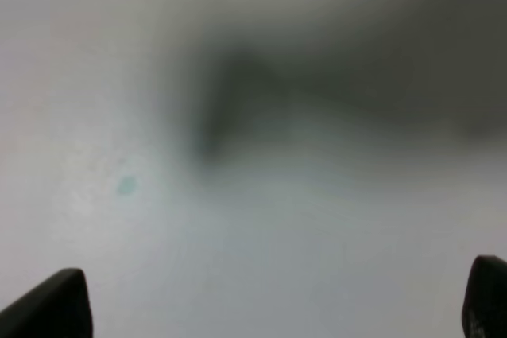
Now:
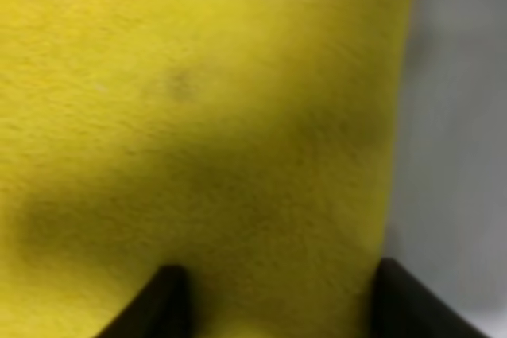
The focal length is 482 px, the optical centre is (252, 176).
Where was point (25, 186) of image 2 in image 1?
out of view
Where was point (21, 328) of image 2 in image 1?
out of view
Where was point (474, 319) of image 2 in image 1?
out of view
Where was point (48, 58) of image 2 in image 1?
out of view
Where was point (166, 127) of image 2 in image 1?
out of view
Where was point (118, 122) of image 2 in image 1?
out of view
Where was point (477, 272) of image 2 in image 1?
out of view
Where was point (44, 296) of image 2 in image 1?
out of view
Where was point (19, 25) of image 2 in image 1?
out of view
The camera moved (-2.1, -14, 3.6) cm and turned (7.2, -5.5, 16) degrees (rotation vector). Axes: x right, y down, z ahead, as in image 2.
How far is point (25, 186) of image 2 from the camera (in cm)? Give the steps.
Match in image 1: out of view, so can't triangulate
Depth by eye ≈ 10.5 cm
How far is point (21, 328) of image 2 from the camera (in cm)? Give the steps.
Match in image 1: out of view, so can't triangulate
Depth by eye ≈ 10.8 cm
